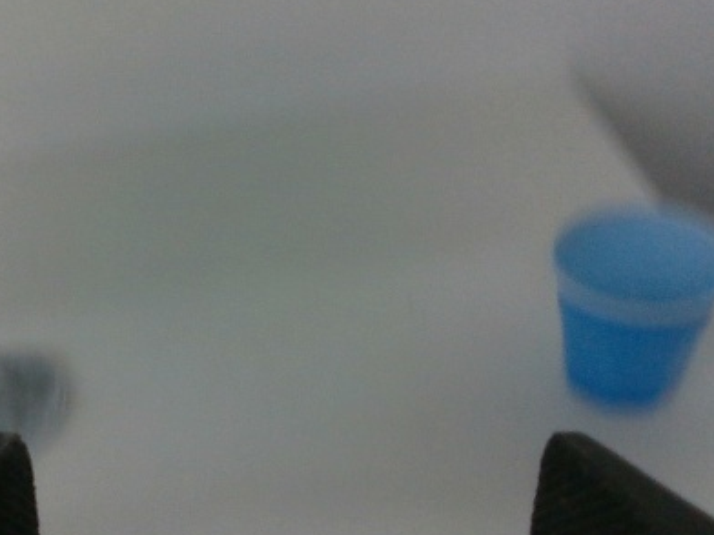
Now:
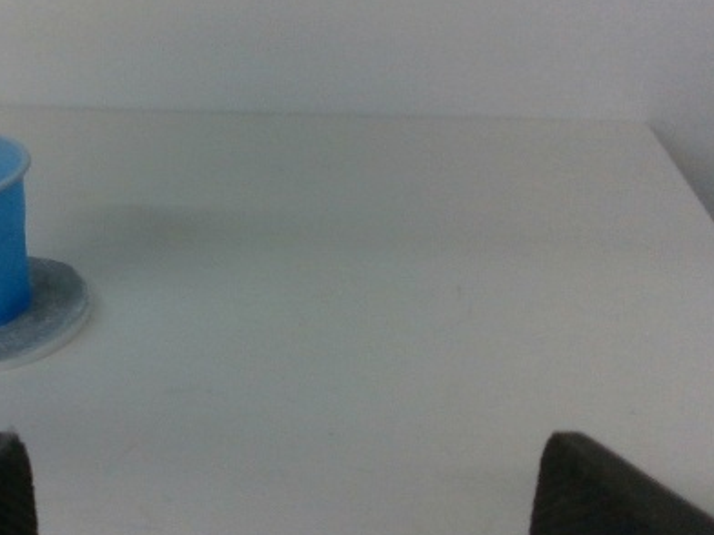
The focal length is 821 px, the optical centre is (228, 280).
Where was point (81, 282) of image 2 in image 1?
[51, 374]
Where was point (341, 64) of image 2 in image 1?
[263, 69]
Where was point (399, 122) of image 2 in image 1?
[330, 113]
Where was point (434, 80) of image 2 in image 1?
[356, 68]
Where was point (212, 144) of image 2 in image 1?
[152, 174]
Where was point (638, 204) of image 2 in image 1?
[568, 172]
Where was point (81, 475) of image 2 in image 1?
out of view
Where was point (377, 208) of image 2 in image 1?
[322, 224]
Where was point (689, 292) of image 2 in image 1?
hidden
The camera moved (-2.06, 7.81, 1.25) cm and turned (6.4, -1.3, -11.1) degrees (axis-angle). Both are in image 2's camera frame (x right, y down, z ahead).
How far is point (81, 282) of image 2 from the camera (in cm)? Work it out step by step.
Same point in image 1: (51, 374)
Lens distortion: small
Without the rotation = (51, 374) rotated by (-6.4, 1.3, 11.1) degrees = (44, 432)
Disparity in y = 432 - 282 = 150 px
Pixels from centre = 432 - 280 = 152 px
Depth = (focal length × move down - pixels from centre × move ahead) / disparity = (821 × 7.81 - 152 × 1.25) / 150 = (6412.01 - 190) / 150 = 6222.01 / 150 = 41.5 cm
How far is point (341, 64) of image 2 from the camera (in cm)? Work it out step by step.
Same point in image 1: (263, 69)
Lens distortion: small
Without the rotation = (263, 69) rotated by (-6.4, 1.3, 11.1) degrees = (311, 176)
Disparity in y = 176 - 64 = 112 px
Pixels from centre = 176 - 280 = -104 px
Depth = (focal length × move down - pixels from centre × move ahead) / disparity = (821 × 7.81 - (-104) × 1.25) / 112 = (6412.01 - (-130)) / 112 = 6542.01 / 112 = 58.4 cm
